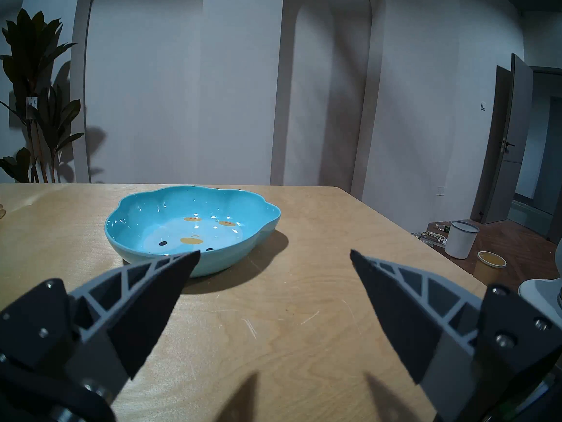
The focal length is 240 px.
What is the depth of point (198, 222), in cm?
39.5
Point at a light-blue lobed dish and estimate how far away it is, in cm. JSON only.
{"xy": [170, 221], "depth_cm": 38.8}
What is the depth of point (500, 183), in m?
2.401
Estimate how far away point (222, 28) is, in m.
1.346
